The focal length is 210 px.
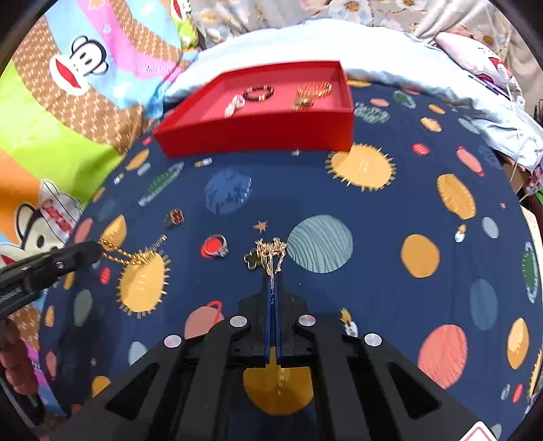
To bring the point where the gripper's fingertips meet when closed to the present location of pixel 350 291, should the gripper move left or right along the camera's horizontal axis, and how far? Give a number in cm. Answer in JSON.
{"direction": "right", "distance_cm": 5.1}

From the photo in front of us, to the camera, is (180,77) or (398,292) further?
(180,77)

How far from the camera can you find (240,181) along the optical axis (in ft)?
0.662

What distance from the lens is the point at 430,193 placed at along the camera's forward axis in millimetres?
155

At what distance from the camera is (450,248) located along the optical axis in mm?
125

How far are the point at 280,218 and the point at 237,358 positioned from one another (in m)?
0.122

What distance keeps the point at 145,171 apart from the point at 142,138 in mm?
164

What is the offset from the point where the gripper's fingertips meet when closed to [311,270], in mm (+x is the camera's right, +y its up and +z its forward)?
(26, 7, 14)

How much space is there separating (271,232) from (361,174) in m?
0.101

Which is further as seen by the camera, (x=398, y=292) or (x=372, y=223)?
(x=372, y=223)

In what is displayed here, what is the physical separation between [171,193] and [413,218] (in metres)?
0.244

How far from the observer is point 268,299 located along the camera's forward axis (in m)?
0.094

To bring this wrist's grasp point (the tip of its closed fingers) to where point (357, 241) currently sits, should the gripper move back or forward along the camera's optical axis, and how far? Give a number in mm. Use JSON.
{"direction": "forward", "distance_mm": 18}

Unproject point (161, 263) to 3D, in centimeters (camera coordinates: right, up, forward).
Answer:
(-10.2, -3.2, 17.1)

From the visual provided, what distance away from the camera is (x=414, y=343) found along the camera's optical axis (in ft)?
0.325

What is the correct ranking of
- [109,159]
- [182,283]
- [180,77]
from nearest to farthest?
[182,283] → [109,159] → [180,77]

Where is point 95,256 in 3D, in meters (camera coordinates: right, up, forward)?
(-0.133, -0.021, 0.115)

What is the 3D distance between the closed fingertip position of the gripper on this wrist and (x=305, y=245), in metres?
0.042

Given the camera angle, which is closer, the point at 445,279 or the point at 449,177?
the point at 445,279

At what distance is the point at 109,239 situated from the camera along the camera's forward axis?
0.661ft

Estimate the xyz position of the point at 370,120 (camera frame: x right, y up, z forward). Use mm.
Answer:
(128, 142, 229)

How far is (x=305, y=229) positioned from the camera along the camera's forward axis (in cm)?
16.2

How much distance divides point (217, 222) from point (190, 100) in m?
0.238

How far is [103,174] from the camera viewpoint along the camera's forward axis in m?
0.306

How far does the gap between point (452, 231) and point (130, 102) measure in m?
0.631

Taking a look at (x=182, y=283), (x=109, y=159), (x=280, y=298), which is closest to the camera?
(x=280, y=298)

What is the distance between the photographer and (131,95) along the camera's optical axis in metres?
0.359
